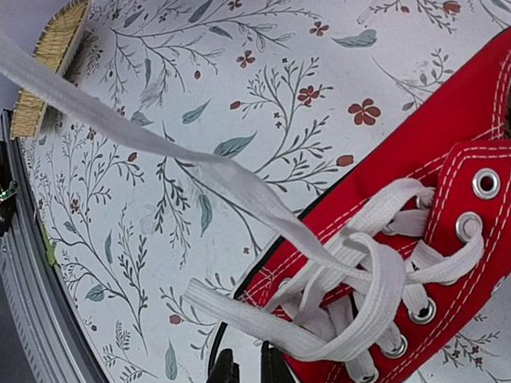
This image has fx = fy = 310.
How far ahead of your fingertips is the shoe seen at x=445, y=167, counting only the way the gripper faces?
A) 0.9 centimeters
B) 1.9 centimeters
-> B)
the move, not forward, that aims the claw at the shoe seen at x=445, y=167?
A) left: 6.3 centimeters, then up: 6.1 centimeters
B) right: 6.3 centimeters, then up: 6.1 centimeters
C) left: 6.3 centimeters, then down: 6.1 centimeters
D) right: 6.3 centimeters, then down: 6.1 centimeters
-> B)
